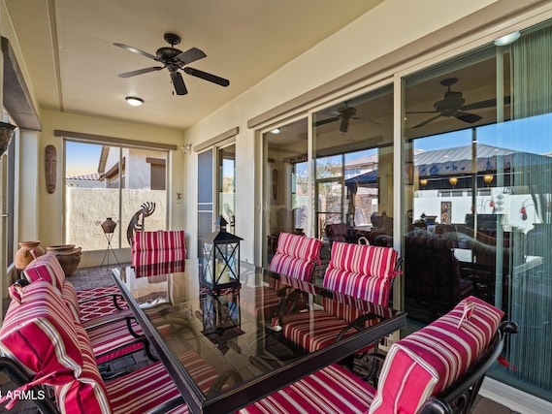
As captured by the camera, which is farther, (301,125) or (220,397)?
(301,125)

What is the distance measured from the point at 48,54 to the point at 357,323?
14.5ft

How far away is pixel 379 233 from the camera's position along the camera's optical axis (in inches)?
108

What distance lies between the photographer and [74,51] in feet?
11.3

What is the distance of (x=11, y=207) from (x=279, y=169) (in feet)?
14.7

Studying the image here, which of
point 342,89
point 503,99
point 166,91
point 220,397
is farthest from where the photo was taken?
point 166,91

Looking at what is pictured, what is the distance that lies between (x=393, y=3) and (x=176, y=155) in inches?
222

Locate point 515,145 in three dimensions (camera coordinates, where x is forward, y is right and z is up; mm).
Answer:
(1824, 1550, 394)

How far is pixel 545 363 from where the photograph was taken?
5.50 ft

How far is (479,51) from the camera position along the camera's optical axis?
6.55ft

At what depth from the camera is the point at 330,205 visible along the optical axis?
3.32 metres

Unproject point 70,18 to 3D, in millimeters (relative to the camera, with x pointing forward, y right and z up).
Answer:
(2846, -1966, 1803)

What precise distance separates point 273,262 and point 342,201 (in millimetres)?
1044

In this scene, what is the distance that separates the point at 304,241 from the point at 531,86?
1864 mm

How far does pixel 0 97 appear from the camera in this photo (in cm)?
257

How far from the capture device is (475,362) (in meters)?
0.70

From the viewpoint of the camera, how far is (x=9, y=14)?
2783mm

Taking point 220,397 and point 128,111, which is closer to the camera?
point 220,397

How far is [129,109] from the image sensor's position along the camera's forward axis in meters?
5.43

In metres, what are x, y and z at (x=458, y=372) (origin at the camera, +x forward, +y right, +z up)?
(0.63, 0.41, -0.37)

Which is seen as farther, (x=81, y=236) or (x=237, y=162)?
(x=81, y=236)

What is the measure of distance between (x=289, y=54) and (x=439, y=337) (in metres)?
3.48

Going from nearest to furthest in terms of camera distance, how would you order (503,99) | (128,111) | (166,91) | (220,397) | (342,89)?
(220,397), (503,99), (342,89), (166,91), (128,111)
